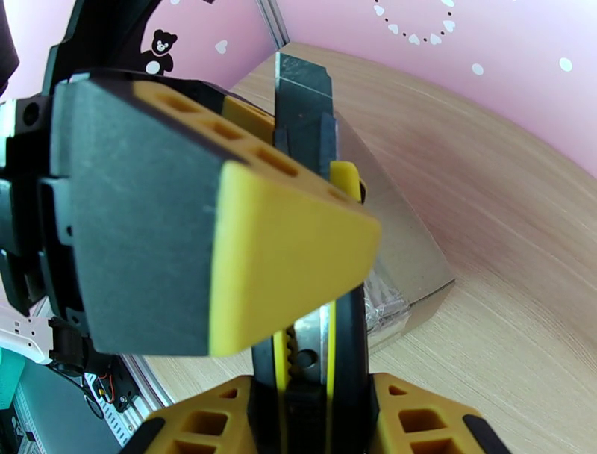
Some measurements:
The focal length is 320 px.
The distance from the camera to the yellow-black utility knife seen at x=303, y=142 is 92 mm.
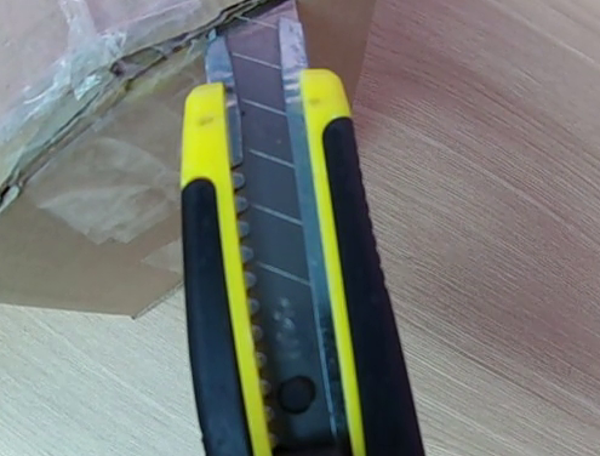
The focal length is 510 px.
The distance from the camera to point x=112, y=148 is 104 mm.
